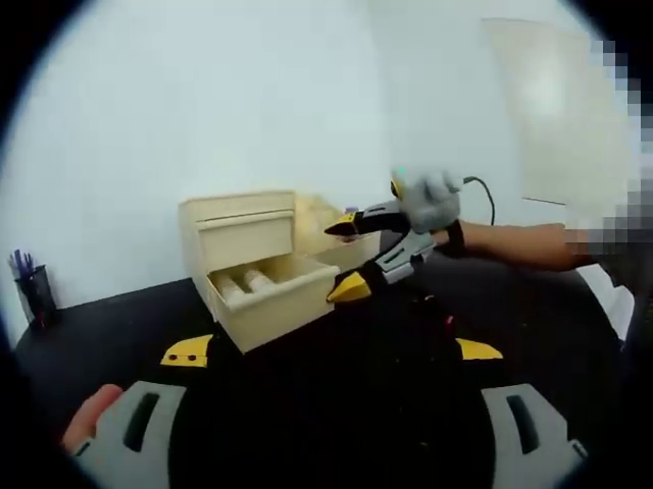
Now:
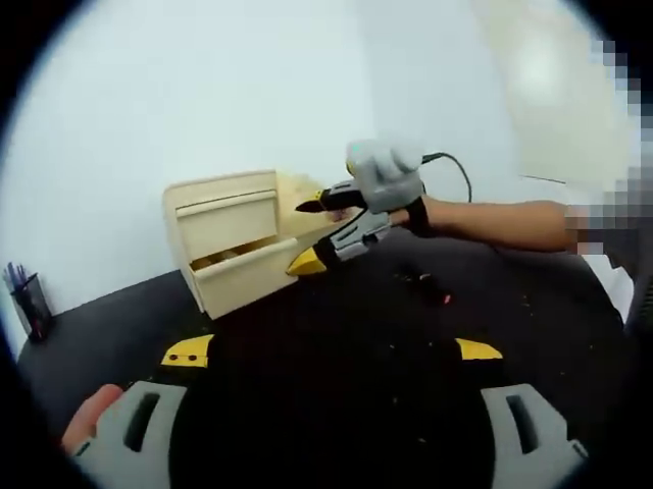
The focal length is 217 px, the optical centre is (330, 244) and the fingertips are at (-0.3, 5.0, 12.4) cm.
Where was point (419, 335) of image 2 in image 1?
[424, 350]
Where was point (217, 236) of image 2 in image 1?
[236, 251]
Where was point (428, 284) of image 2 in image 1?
[434, 304]
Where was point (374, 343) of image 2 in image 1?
[381, 355]
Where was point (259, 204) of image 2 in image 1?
[277, 222]
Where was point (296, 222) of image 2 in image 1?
[310, 241]
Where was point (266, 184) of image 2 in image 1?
[285, 204]
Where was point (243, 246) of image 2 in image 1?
[261, 261]
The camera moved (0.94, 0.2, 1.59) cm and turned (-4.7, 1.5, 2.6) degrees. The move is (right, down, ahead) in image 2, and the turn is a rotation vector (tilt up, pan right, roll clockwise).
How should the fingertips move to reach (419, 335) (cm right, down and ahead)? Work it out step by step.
Same point in image 1: (424, 350)
Lens distortion: too large to triangulate
Estimated depth ≈ 16.2 cm
Right of the camera ≈ 7.6 cm
Down from the camera ≈ 7.8 cm
Offset = (right, down, depth) - fingertips = (7.6, 7.8, 16.2) - (-0.3, 5.0, 12.4) = (7.9, 2.8, 3.8) cm
Between the fingers? no
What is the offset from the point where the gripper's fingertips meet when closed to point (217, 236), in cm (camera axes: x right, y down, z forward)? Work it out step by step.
Same point in image 1: (236, 251)
Lens distortion: too large to triangulate
Estimated depth ≈ 21.7 cm
Right of the camera ≈ -12.5 cm
Down from the camera ≈ -0.8 cm
Offset = (right, down, depth) - fingertips = (-12.5, -0.8, 21.7) - (-0.3, 5.0, 12.4) = (-12.2, -5.8, 9.3) cm
Between the fingers? no
